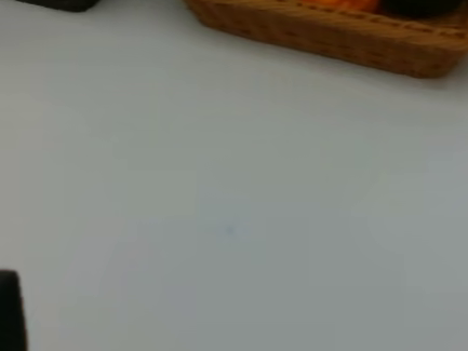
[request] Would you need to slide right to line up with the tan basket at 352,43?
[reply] Yes.
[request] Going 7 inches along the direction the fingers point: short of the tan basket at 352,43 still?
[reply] Yes.
